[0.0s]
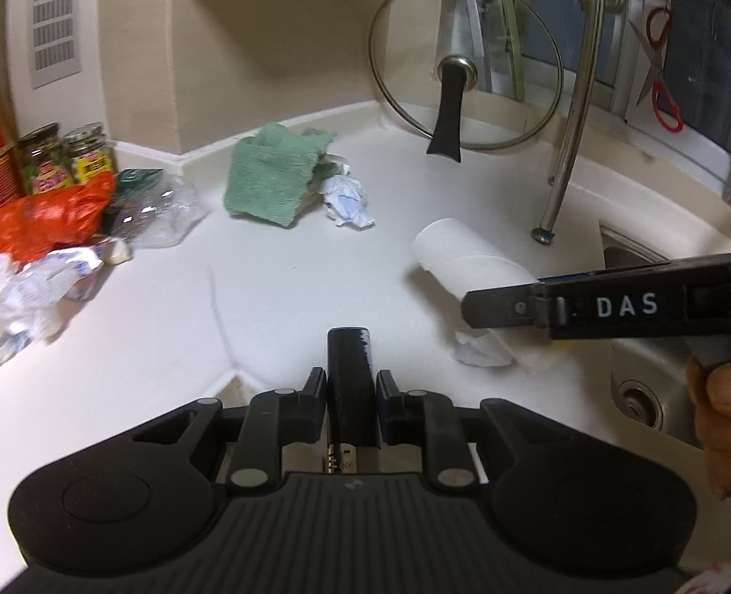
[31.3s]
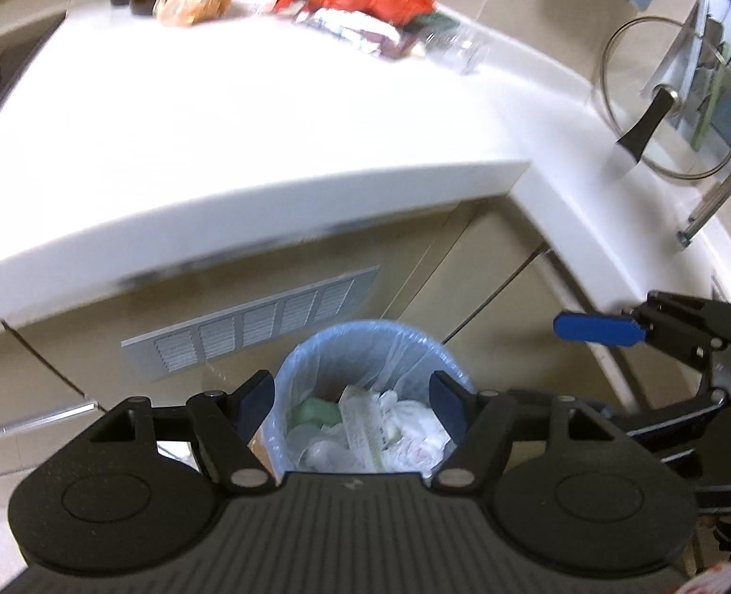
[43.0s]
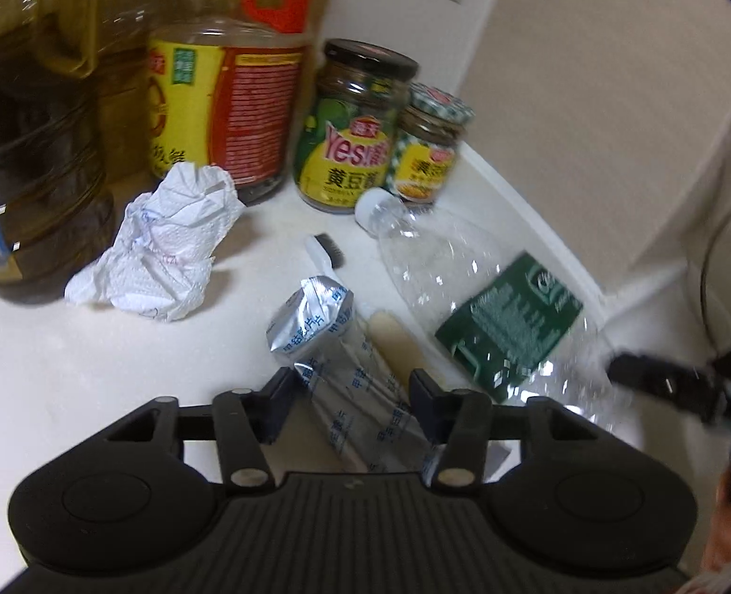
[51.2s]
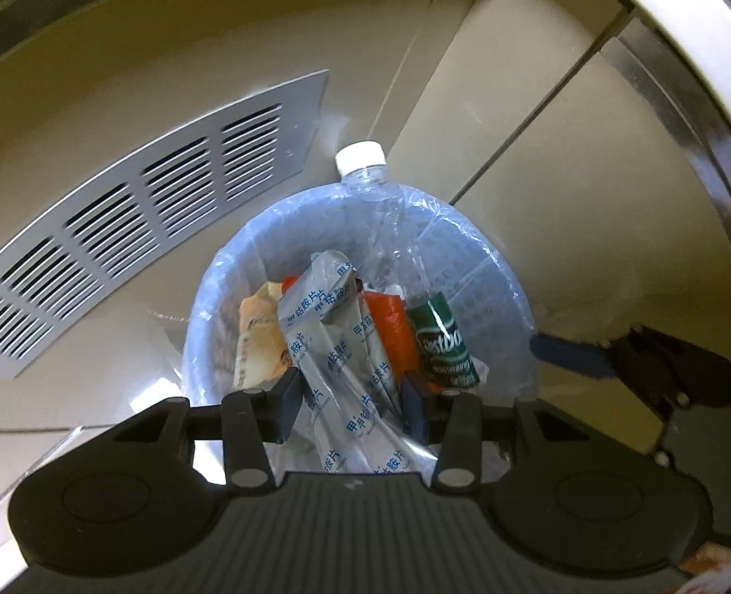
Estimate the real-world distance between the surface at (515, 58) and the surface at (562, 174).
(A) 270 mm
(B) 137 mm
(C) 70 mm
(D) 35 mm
C
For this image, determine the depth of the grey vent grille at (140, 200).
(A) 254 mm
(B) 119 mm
B
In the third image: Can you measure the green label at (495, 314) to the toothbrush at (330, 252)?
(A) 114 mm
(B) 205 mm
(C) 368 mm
A
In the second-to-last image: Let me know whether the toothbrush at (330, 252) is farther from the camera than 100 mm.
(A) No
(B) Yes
B
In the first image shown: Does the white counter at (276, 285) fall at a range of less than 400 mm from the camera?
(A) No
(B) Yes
B
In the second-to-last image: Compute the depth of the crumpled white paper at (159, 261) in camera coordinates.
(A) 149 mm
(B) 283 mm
A
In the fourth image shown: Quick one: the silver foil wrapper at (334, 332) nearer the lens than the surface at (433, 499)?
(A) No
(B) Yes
A
